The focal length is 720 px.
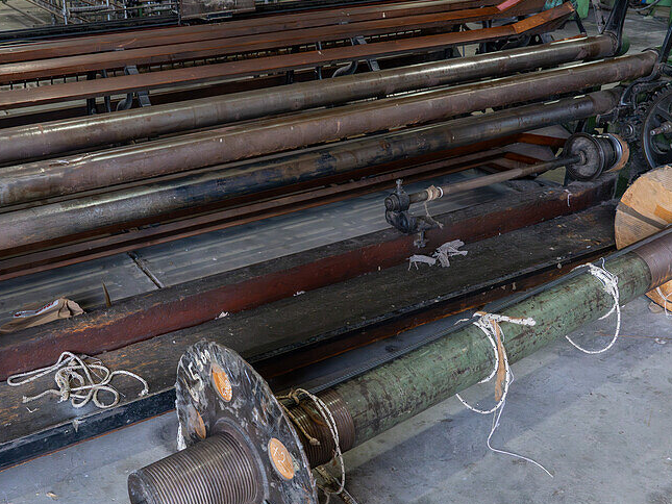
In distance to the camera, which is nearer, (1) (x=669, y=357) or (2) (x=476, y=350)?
(2) (x=476, y=350)

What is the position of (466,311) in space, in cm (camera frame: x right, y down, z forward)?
(45, 21, 261)

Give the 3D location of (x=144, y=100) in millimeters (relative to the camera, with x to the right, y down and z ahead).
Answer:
(-709, -560, 2581)

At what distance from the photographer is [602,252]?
2.77 meters

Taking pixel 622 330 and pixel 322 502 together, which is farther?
pixel 622 330

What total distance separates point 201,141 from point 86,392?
2.44 ft

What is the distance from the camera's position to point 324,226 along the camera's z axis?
3336 millimetres

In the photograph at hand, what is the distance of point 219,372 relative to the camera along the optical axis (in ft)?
4.68

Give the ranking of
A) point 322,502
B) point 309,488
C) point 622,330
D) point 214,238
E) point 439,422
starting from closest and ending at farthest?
point 309,488
point 322,502
point 439,422
point 622,330
point 214,238

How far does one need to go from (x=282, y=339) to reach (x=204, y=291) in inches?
11.7

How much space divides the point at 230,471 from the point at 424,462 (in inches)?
30.3

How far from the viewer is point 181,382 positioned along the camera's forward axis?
1559 millimetres

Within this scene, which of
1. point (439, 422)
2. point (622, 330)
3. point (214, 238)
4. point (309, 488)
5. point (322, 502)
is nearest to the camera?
point (309, 488)

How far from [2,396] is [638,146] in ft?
8.40

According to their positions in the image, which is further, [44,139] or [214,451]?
[44,139]

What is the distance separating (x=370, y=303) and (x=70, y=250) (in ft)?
3.98

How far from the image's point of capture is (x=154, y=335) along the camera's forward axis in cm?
213

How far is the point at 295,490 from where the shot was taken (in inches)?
52.3

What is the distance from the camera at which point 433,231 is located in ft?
8.69

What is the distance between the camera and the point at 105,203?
1905 millimetres

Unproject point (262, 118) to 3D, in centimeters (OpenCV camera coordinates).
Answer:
(-25, -45, 240)

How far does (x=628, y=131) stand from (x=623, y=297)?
113cm

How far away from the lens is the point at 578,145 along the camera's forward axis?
3.00 m
